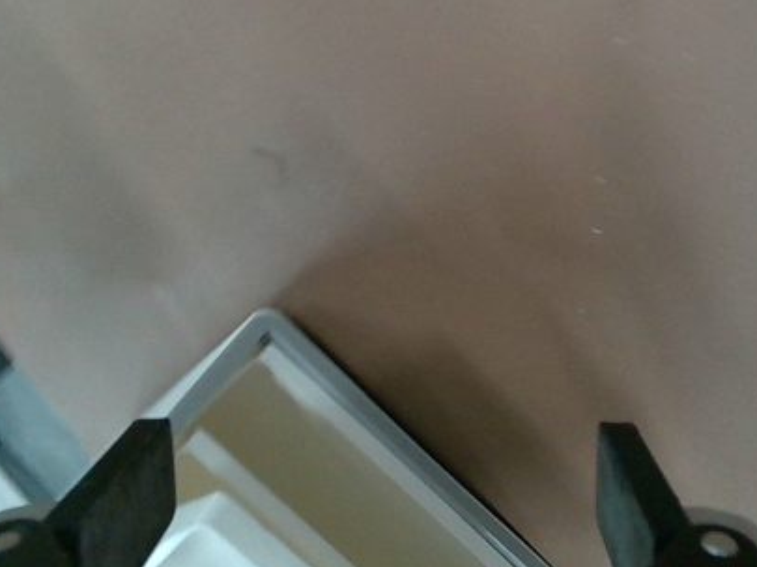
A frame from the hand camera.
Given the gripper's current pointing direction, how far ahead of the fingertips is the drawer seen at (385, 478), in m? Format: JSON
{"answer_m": 0.271}
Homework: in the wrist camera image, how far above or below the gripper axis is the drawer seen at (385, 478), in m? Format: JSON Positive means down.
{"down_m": 0.141}
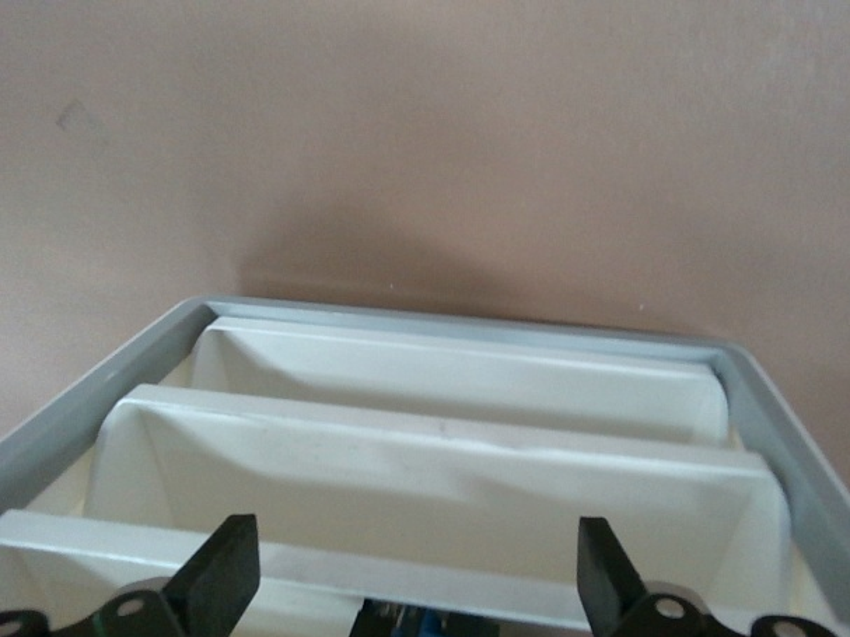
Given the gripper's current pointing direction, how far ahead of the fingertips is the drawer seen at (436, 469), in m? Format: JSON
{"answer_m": 0.043}
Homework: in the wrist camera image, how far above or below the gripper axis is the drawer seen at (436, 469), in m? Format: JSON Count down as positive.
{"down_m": -0.010}
